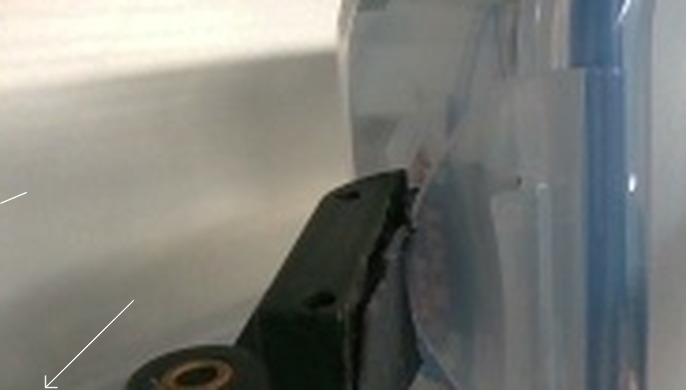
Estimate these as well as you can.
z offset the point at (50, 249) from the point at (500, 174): 5.3 cm
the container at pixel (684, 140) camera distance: 9.2 cm
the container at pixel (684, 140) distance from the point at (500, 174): 2.3 cm
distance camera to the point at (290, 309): 7.7 cm
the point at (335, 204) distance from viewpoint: 10.0 cm
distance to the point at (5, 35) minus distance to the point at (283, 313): 8.3 cm
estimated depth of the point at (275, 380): 7.8 cm
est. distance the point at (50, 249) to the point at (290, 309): 7.8 cm
